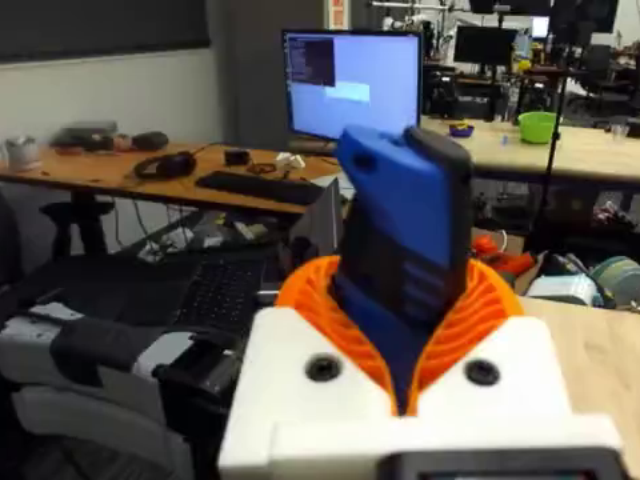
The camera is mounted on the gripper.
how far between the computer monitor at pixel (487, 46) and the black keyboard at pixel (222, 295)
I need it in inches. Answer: 177.3
